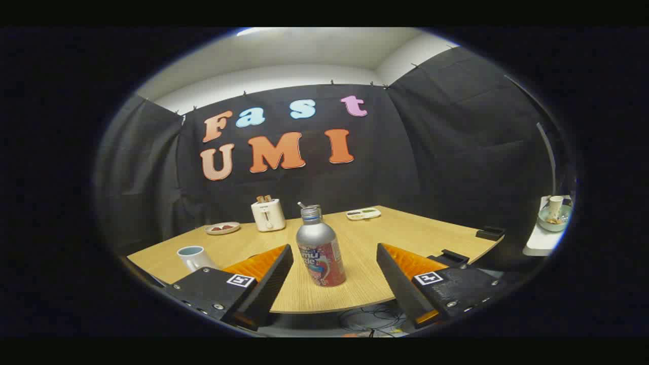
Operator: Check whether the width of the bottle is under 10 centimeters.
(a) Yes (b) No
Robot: a
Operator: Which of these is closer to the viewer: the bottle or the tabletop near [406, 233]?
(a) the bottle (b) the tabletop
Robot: a
